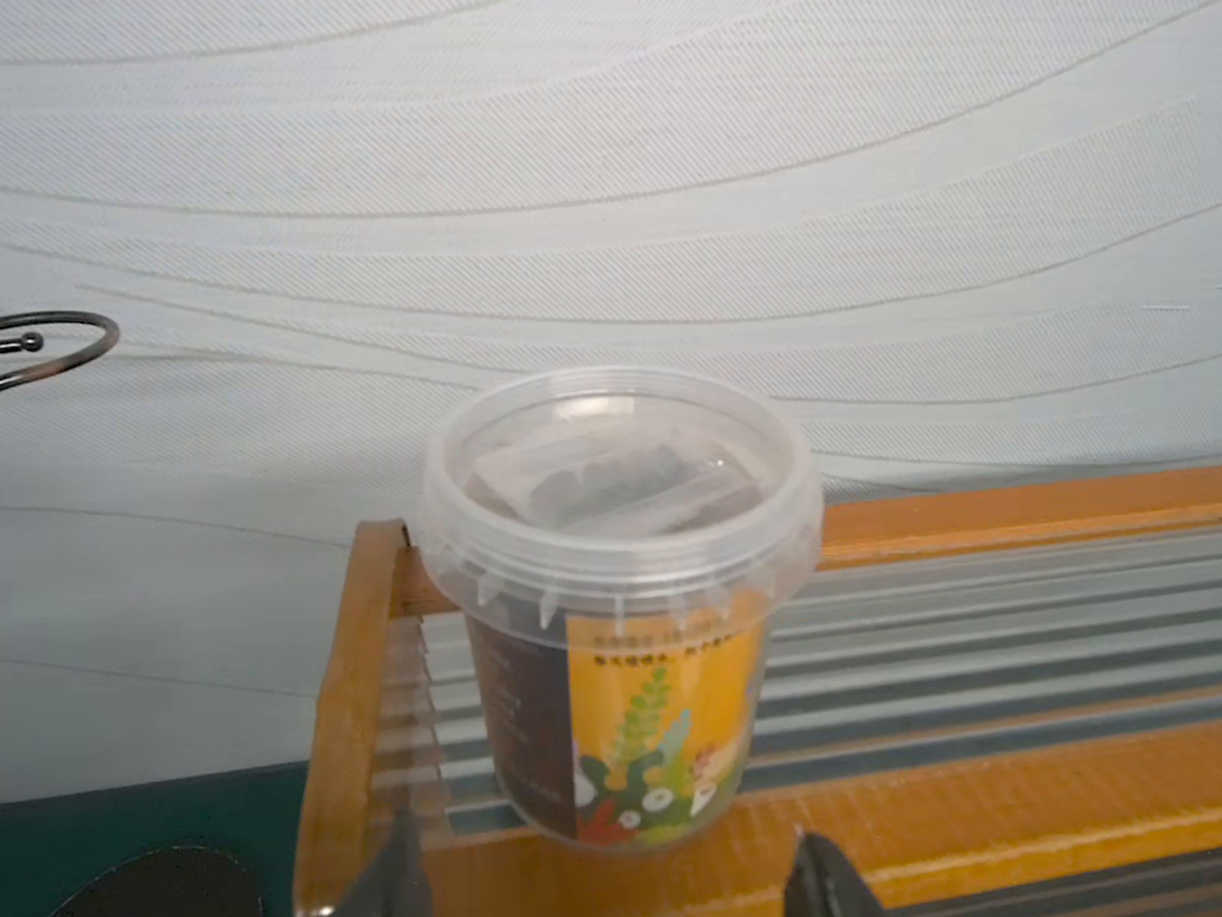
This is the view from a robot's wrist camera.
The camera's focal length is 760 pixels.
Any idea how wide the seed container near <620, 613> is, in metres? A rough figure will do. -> Somewhere near 0.06 metres.
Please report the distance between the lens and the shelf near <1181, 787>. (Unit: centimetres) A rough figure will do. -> That's 15 centimetres.
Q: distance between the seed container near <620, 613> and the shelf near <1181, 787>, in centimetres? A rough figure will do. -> Estimated: 12 centimetres.
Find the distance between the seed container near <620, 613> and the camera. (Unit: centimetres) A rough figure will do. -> Roughly 11 centimetres from the viewpoint.
